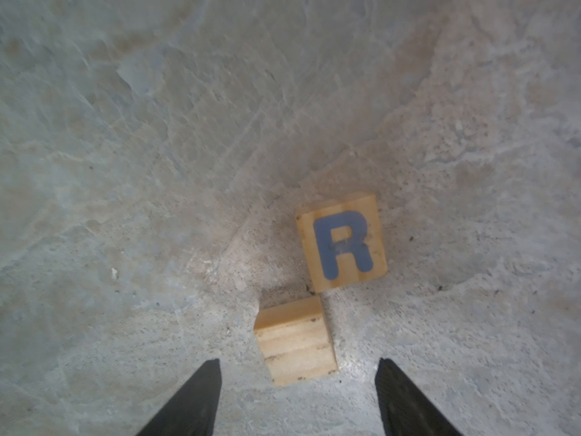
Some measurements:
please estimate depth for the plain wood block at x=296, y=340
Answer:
In this image, the depth of the plain wood block at x=296, y=340 is roughly 3.9 in.
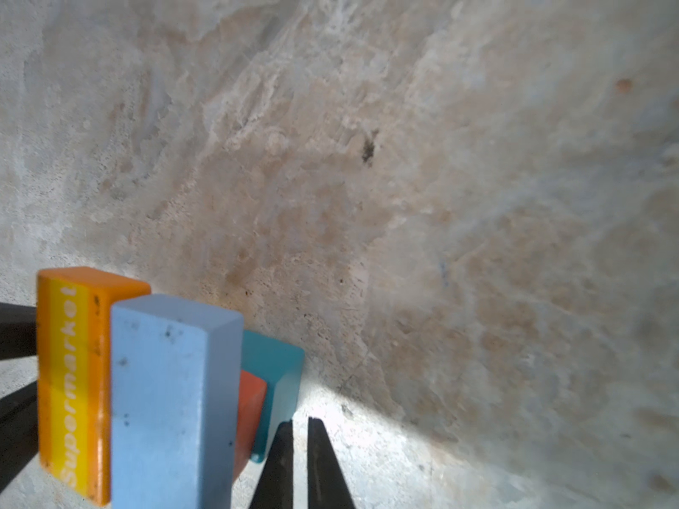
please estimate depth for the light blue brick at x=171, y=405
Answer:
In this image, the depth of the light blue brick at x=171, y=405 is roughly 2.3 in.
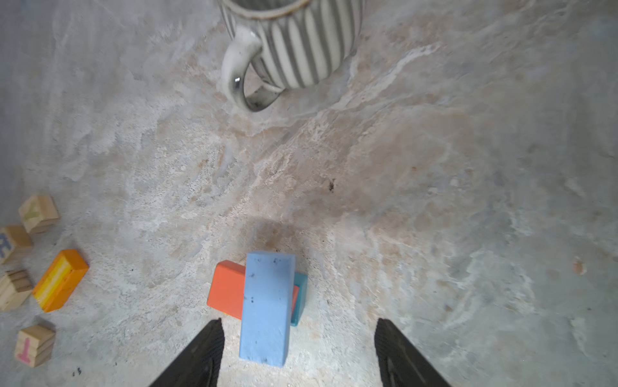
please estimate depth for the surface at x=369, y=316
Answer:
In this image, the depth of the surface at x=369, y=316 is roughly 6.9 in.
